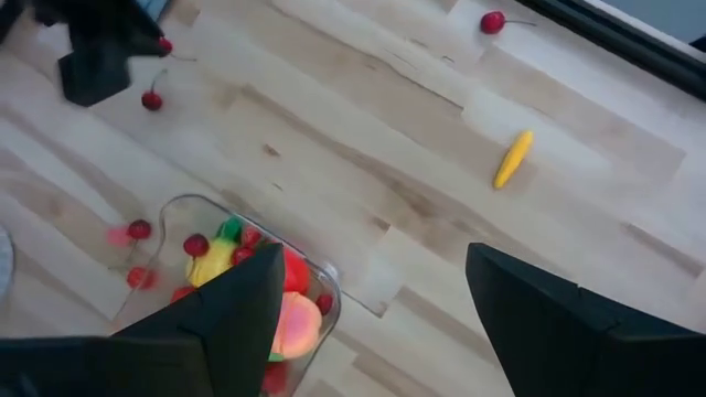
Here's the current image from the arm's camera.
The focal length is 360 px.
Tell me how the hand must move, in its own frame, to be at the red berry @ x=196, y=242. You'd move 158 mm to the left, 104 mm down and 210 mm forward.
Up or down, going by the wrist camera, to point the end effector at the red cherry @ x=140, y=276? Down, in its own frame.
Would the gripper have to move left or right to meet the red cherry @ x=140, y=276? It's left for the red cherry @ x=140, y=276.
